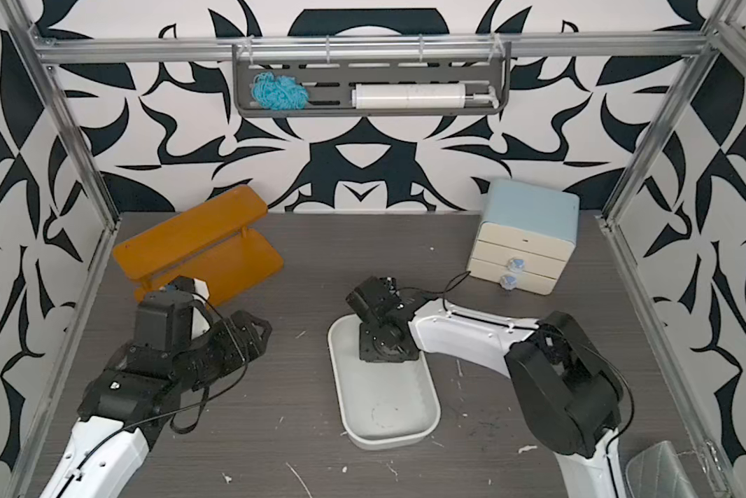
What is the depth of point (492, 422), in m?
0.91
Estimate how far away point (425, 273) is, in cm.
112.4
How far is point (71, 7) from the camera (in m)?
0.90
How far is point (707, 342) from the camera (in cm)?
95.6
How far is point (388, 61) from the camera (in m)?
0.94
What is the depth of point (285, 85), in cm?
92.4
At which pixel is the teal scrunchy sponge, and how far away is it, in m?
(272, 91), 0.923 m
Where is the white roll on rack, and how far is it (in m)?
(364, 96), 0.913 m
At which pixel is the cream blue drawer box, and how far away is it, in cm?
(527, 238), 98.7 cm
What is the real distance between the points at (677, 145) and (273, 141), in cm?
80.3
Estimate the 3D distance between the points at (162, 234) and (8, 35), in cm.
41.5
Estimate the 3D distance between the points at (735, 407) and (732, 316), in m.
0.15
